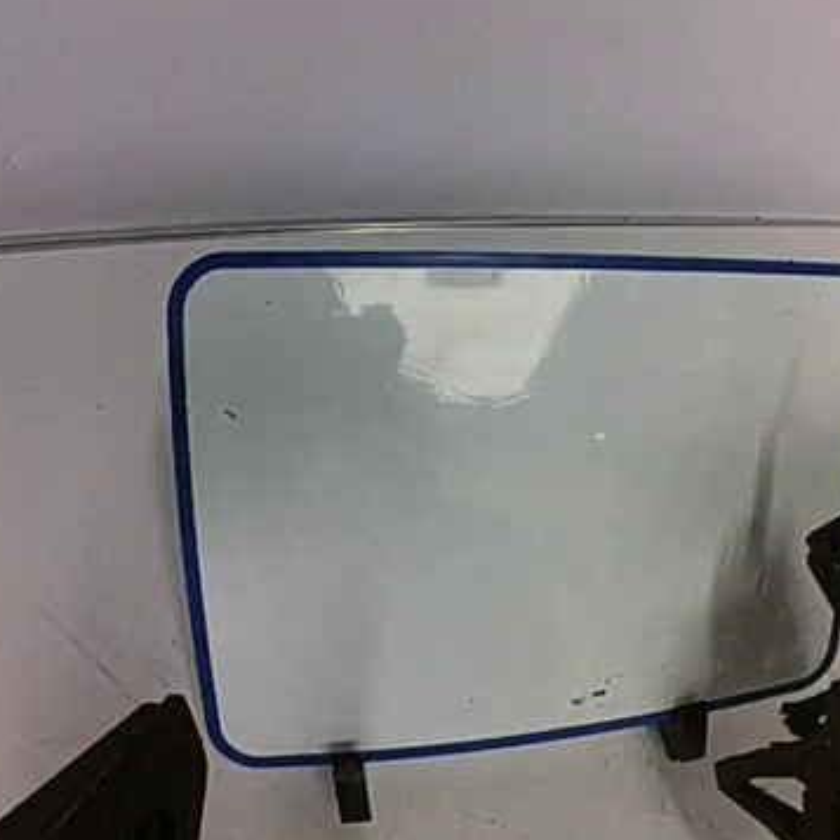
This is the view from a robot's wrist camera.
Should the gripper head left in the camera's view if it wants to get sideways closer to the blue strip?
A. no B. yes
B. yes
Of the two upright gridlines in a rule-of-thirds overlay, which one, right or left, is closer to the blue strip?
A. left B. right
A. left
